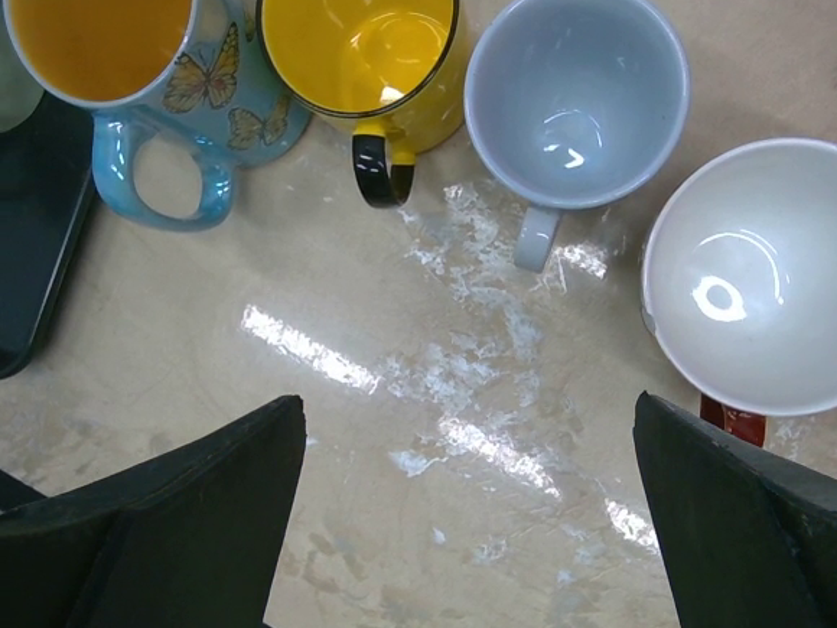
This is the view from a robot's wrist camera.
What direction should the gripper shift laterally to get farther from the blue butterfly mug located at x=136, y=74?
=> right
Answer with one object name: which is farther from the gripper's fingertips, the grey-white mug located at x=579, y=78 or the yellow mug located at x=373, y=55?
=> the yellow mug
